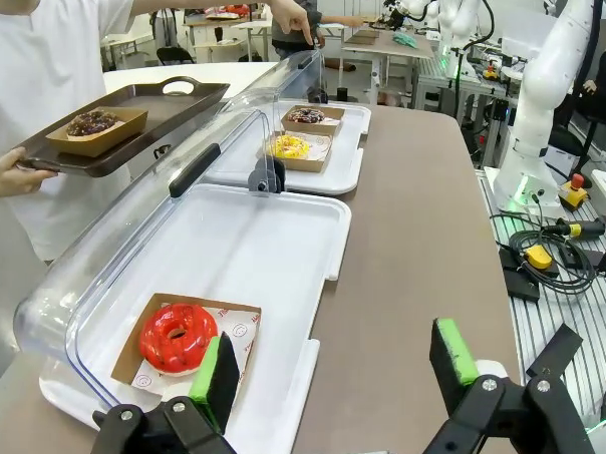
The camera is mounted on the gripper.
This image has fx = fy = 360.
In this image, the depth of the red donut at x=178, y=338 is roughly thirty-seven centimetres.
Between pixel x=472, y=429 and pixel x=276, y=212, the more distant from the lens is pixel x=276, y=212.
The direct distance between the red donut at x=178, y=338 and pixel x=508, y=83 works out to two hundred fifty-eight centimetres.
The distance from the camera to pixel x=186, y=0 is sixty-seven centimetres.
